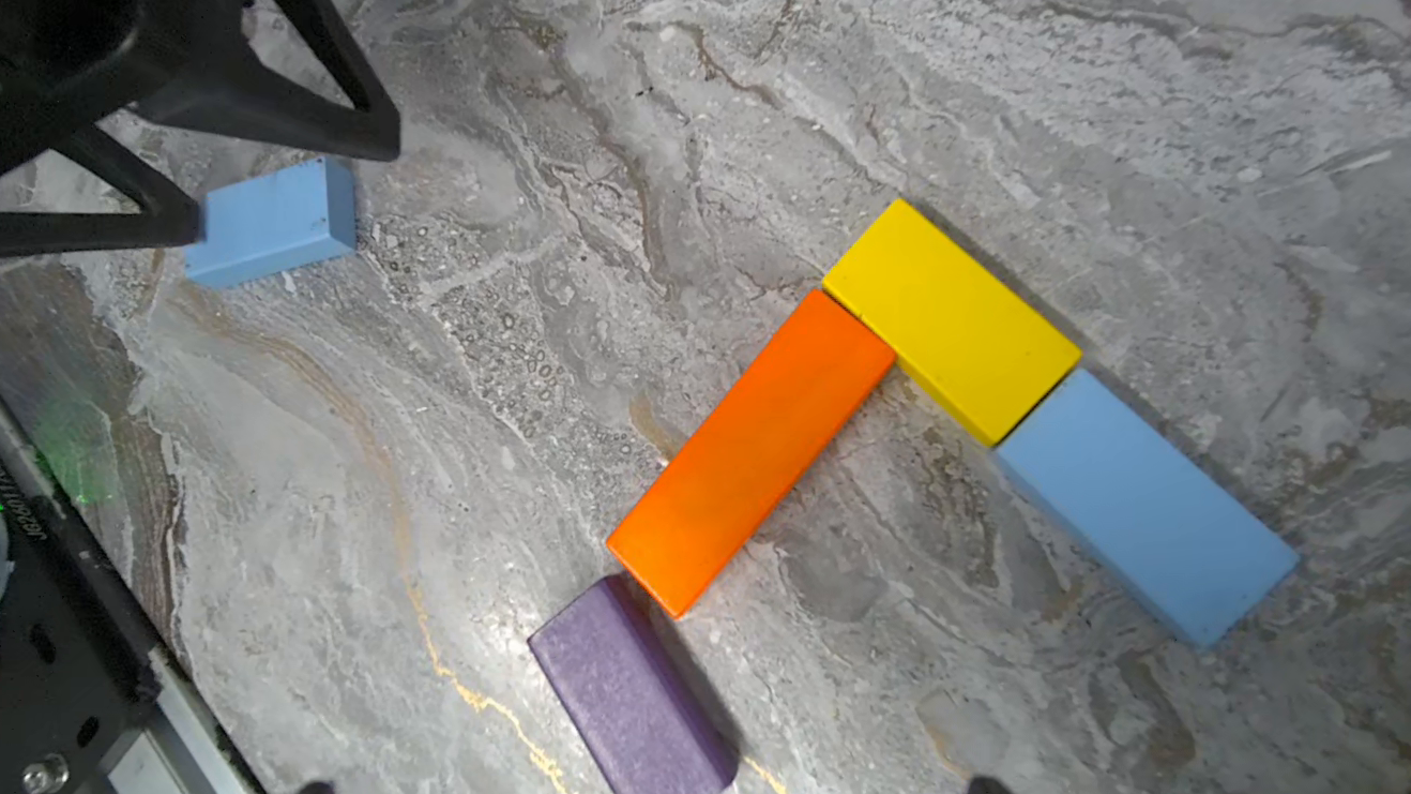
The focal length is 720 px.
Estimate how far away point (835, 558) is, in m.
0.203
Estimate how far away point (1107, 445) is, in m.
0.175
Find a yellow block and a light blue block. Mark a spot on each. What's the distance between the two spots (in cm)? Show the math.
Yellow block: at (976, 345), depth ~ 18.6 cm
Light blue block: at (1090, 462), depth ~ 17.5 cm
Difference across the image ~ 3.6 cm
Depth difference = 18.6 - 17.5 = 1.1 cm
Straight-line distance = sqrt(difference across the image**2 + depth difference**2) = sqrt(3.6**2 + 1.1**2) = 3.8 cm
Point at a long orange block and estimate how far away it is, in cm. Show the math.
Location: (827, 359)
Edge pixels: (641, 583), (857, 320)
Apparent span = sqrt((857 - 641)**2 + (583 - 320)**2) = 340 px
True span ~ 9.0 cm
Depth = focal length * true span / apparent span = 720 * 9.0 / 340 = 19.1 cm
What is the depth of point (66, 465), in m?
0.275
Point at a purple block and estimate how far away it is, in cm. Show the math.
Location: (669, 765)
Edge pixels: (583, 739), (681, 678)
Apparent span = sqrt((681 - 583)**2 + (739 - 678)**2) = 115 px
True span ~ 3.1 cm
Depth = focal length * true span / apparent span = 720 * 3.1 / 115 = 19.4 cm
